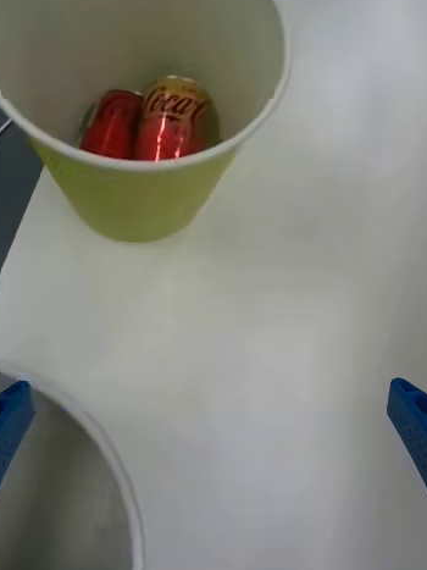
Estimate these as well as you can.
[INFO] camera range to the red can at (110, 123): 45.0 cm
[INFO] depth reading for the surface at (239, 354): 50.9 cm
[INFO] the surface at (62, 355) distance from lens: 48.0 cm
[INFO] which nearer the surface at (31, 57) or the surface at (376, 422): The surface at (31, 57)
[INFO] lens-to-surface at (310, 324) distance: 53.0 cm
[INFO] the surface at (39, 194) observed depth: 51.5 cm
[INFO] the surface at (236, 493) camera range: 47.5 cm
